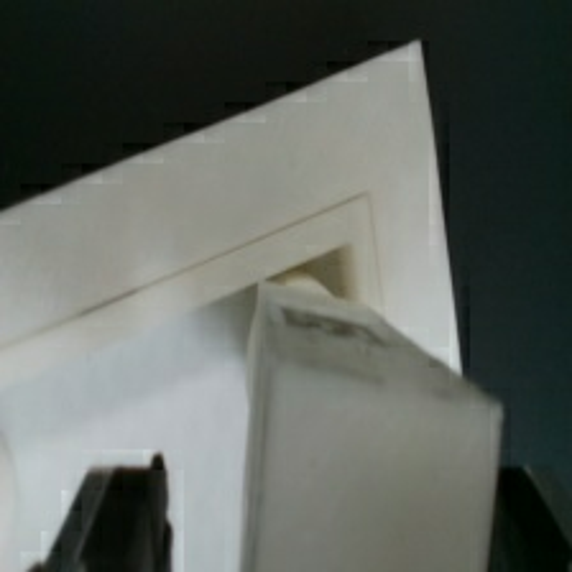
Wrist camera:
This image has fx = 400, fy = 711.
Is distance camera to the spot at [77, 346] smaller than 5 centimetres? no
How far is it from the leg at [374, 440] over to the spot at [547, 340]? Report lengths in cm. 13.3
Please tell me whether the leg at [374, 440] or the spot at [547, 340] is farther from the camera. spot at [547, 340]
